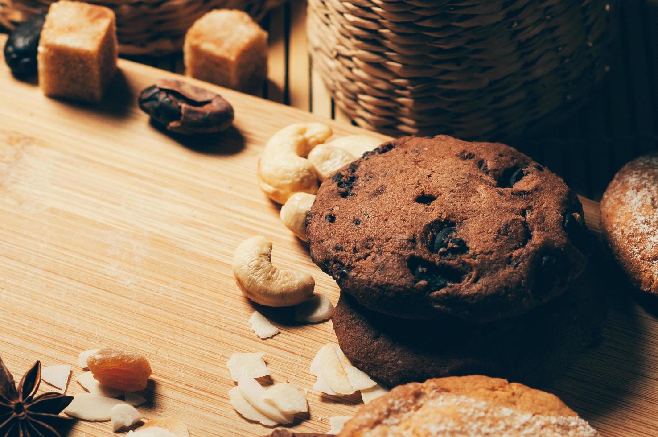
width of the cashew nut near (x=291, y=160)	1.5 centimeters
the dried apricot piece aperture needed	0.9 centimeters
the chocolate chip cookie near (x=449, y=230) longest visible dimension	6.5 centimeters
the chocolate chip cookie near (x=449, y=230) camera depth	23.5 centimeters
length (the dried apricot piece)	1.5 centimeters
